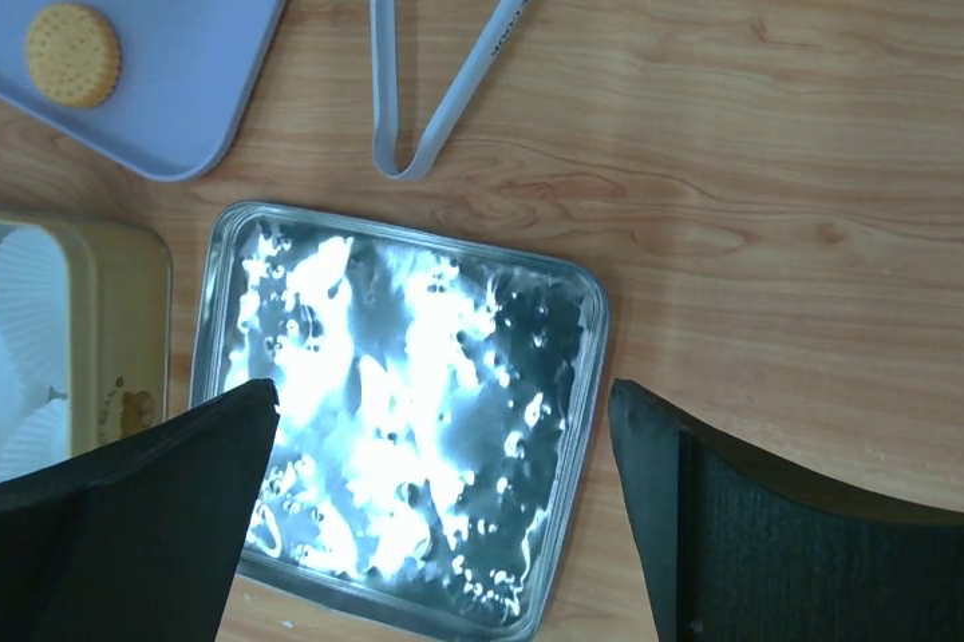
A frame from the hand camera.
Input: Judged from the camera's view, is the sentence 'the cookie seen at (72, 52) is not on the gripper's left' true or false?
Output: false
Input: If the hand sits mid-frame, which side of it, left or right, has less room to spare because of the pale purple tray seen at (194, 43)?
Output: left
Input: Sweeping sideways from the photo's centre, which direction gets you to the edge without ever passing the cookie, right or left?
Output: right
